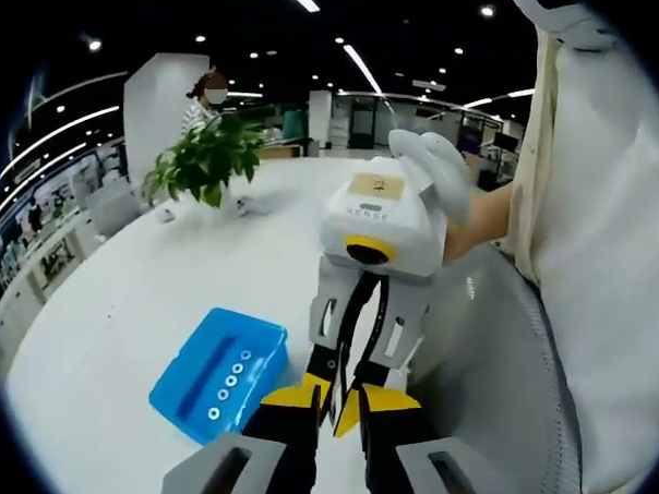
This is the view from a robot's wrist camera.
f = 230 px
Input: whats closer to the camera the surface at x=205, y=275 or the surface at x=450, y=385
Output: the surface at x=450, y=385
Input: How far into the scene is the surface at x=466, y=264, counting from the camera?
Output: approx. 29.2 centimetres
Input: The surface at x=530, y=363 or the surface at x=395, y=113: which one is farther away from the camera?
Output: the surface at x=395, y=113
Input: How far is the surface at x=261, y=325 from where the picture was taken?
Output: approx. 26.9 centimetres
Input: If you stretched a string from the surface at x=394, y=206 straight to the surface at x=466, y=264, how long would it be?
Output: approx. 26.1 centimetres
Input: Report the depth value at the surface at x=394, y=206.
Output: approx. 9.7 centimetres
